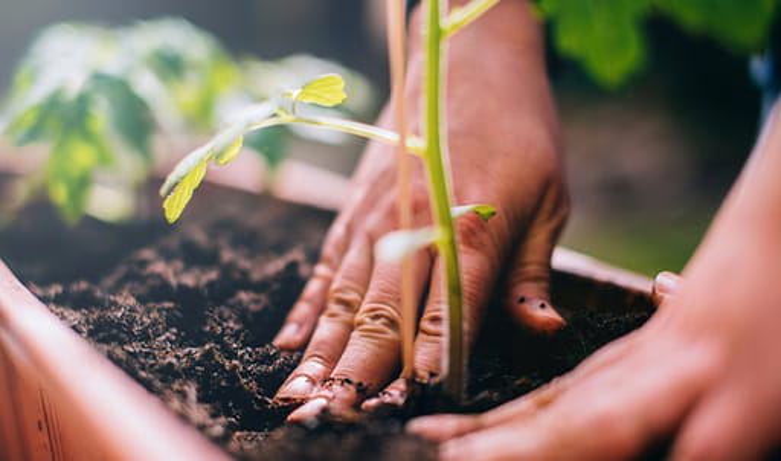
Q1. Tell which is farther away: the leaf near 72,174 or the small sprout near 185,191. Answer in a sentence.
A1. From the camera's viewpoint, the farther of the leaf near 72,174 and the small sprout near 185,191 is the leaf.

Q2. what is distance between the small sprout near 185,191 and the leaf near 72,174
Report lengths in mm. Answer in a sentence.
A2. The distance from the small sprout near 185,191 to the leaf near 72,174 is 195 mm.

